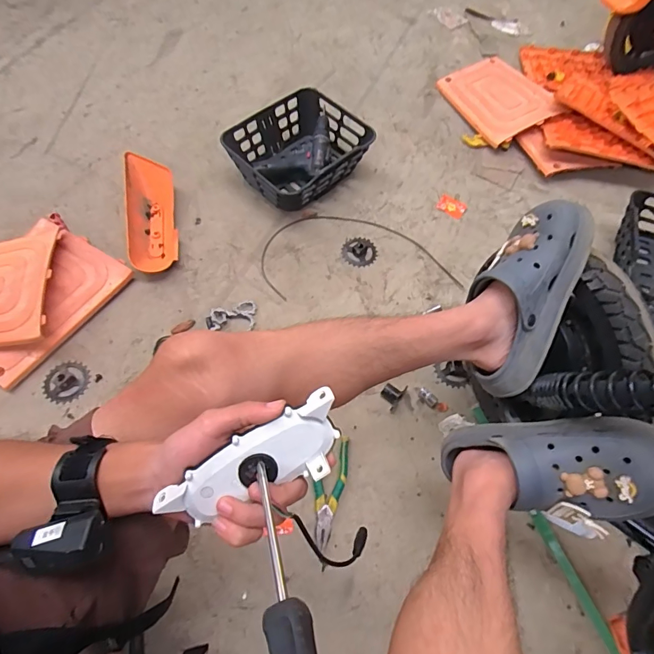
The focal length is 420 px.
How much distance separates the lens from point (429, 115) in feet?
4.14

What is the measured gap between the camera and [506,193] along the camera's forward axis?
1.12 meters

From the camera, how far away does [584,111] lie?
1183mm

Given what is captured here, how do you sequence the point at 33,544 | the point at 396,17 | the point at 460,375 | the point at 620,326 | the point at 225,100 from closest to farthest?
the point at 33,544, the point at 620,326, the point at 460,375, the point at 225,100, the point at 396,17

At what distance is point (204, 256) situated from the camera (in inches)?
39.96

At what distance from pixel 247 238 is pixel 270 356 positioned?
2.181ft

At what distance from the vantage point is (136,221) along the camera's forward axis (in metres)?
1.01

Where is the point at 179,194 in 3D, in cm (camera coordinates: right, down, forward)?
(-38.3, -34.4, 108.3)

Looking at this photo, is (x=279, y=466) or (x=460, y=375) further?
(x=460, y=375)

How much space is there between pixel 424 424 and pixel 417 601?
18.89 inches

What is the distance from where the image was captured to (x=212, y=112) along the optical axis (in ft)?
4.02

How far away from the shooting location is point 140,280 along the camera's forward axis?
0.95m

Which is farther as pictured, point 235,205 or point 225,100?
point 225,100

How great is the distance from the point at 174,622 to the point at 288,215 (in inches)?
33.98

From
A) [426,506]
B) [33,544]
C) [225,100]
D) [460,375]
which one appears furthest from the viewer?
[225,100]

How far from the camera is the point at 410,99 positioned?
1.29 metres

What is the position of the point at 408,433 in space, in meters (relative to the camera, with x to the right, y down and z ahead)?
(0.161, 0.211, 0.825)

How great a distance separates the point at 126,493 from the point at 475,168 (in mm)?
1165

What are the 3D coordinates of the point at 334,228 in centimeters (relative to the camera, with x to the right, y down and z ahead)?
(1.9, -24.8, 104.9)

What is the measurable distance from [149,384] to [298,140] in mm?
961

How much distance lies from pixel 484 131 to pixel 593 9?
0.92 meters

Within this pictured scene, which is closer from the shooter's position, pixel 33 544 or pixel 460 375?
pixel 33 544

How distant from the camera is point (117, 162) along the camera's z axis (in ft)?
3.71
